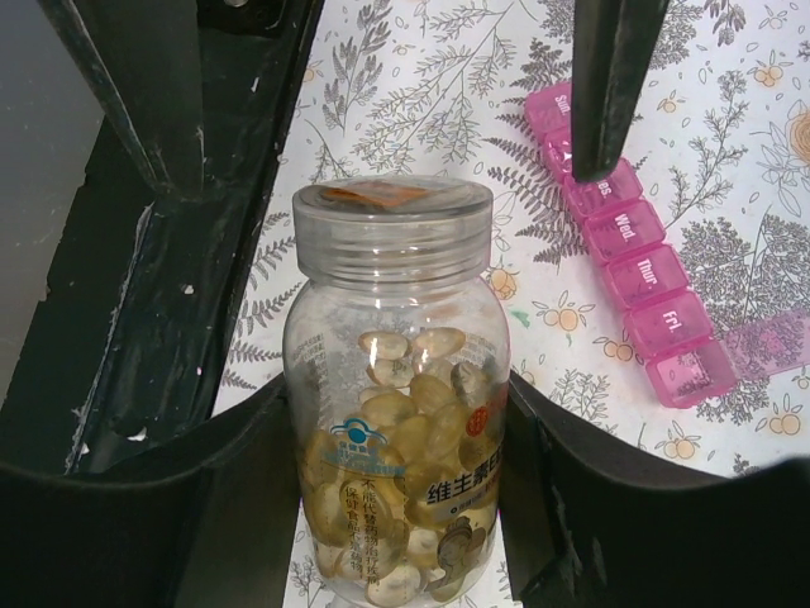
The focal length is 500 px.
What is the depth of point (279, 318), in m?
0.30
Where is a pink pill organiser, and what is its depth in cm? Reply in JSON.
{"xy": [692, 367], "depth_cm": 28.1}
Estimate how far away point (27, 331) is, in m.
0.31
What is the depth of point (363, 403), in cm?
9.5
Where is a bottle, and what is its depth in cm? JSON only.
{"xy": [398, 335], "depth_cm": 9.3}
